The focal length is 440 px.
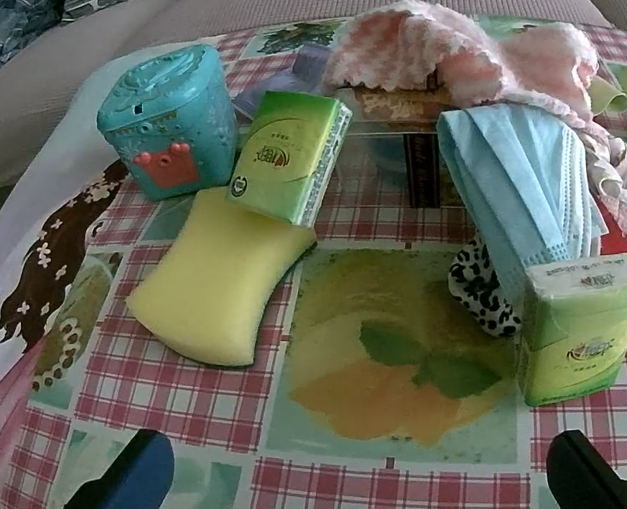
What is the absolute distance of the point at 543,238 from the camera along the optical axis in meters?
0.137

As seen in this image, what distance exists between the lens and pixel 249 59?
406 millimetres

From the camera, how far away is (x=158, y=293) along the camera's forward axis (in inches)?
8.15

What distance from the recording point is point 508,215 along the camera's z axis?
14.4 cm

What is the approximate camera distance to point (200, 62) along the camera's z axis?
0.833 ft

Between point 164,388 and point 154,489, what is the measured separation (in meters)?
0.127

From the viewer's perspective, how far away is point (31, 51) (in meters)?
0.767

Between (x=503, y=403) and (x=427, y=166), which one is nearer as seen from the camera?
(x=503, y=403)

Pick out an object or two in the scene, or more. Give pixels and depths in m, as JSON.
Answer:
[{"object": "yellow sponge", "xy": [220, 281], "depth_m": 0.202}, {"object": "teal lidded pot", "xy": [170, 126], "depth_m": 0.252}]

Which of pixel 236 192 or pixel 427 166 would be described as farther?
pixel 427 166

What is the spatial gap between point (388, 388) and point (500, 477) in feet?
0.207

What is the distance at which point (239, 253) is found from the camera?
208 mm

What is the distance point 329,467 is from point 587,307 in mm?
119

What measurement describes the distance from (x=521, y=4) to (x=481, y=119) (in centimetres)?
40.8

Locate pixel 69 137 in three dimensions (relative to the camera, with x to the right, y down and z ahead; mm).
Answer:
(-262, -130, 410)

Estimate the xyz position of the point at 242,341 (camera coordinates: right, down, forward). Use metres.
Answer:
(-0.033, 0.039, 0.197)

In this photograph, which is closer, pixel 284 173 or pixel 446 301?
pixel 284 173

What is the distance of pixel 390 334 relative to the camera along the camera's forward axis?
0.661 feet
